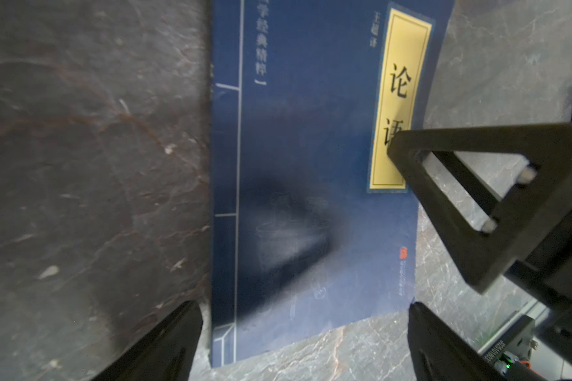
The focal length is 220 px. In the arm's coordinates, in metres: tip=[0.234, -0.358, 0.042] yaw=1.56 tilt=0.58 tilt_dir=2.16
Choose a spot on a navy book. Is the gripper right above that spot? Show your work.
Navy book: pixel (322, 70)
Going straight down, the gripper lands at: (277, 283)
Gap right in the picture ≈ 0.023 m
Gap up in the picture ≈ 0.102 m
Picture right, in the arm's axes = (cos(yaw), sin(yaw)) = (cos(1.56), sin(1.56)) = (0.011, 1.000)
Picture up, in the arm's axes = (-sin(yaw), cos(yaw)) = (-1.000, 0.011)
Move = gap right × picture right + gap up × picture up = 0.023 × (0.011, 1.000) + 0.102 × (-1.000, 0.011) = (-0.102, 0.024) m
Goal = tip + move = (0.234, -0.358) + (-0.102, 0.024) = (0.132, -0.334) m
Distance to move = √((-0.102)² + 0.024²) = 0.105 m
Lined up (within 0.02 m)? 0.105 ≥ 0.02, so no
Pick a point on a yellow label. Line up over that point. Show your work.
Yellow label: pixel (408, 31)
Going straight down, the gripper lands at: (277, 283)
Gap right in the picture ≈ 0.082 m
Gap up in the picture ≈ 0.130 m
Picture right, in the arm's axes = (cos(yaw), sin(yaw)) = (cos(1.56), sin(1.56)) = (0.011, 1.000)
Picture up, in the arm's axes = (-sin(yaw), cos(yaw)) = (-1.000, 0.011)
Move = gap right × picture right + gap up × picture up = 0.082 × (0.011, 1.000) + 0.130 × (-1.000, 0.011) = (-0.129, 0.083) m
Goal = tip + move = (0.234, -0.358) + (-0.129, 0.083) = (0.105, -0.275) m
Distance to move = √((-0.129)² + 0.083²) = 0.153 m
Lined up before the move (within 0.02 m)? 0.153 ≥ 0.02, so no
